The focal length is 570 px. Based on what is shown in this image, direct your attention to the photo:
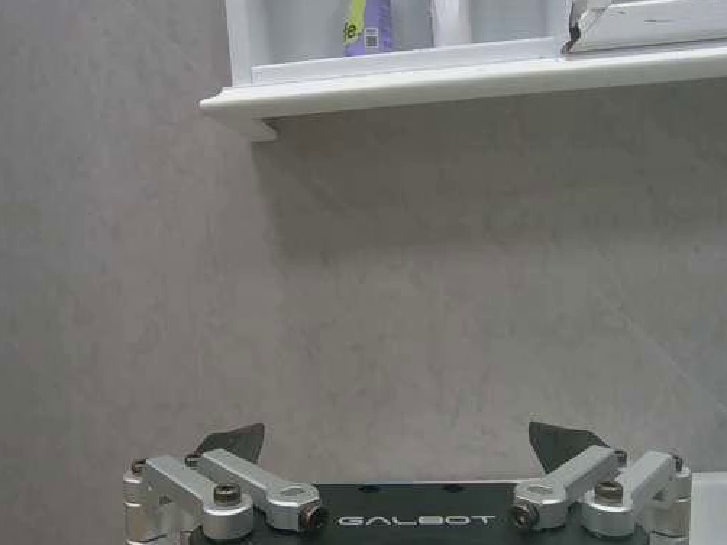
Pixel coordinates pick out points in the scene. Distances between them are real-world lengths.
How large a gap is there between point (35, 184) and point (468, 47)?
477 millimetres

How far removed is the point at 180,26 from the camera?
1.973 ft

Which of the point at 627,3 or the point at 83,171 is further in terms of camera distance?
the point at 83,171

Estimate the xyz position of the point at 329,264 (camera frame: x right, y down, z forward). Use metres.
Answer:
(-0.035, -0.008, 0.593)

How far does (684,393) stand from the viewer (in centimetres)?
55.9

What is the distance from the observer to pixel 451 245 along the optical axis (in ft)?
1.896

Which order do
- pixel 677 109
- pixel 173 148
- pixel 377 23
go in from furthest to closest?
pixel 173 148, pixel 677 109, pixel 377 23

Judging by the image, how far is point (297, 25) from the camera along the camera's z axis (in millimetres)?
584

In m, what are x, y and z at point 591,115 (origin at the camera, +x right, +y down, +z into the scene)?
(0.222, -0.152, 0.558)

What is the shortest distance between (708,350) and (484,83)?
35.0 cm

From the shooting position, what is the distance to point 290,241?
596 mm

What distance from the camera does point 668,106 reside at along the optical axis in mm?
550

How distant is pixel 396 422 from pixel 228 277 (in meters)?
0.234

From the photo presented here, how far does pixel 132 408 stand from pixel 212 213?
0.233 m

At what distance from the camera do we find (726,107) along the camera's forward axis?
21.45 inches

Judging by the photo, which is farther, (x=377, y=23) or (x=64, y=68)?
(x=64, y=68)

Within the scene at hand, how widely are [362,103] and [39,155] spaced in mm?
380

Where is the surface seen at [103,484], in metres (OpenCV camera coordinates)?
(-0.294, 0.240, 0.632)

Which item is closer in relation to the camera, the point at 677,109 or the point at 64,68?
the point at 677,109

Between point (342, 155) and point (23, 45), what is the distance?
0.366 metres

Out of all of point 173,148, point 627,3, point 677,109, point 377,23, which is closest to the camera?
point 627,3

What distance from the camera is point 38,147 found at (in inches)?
24.56

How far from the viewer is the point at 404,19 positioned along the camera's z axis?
1.885 ft
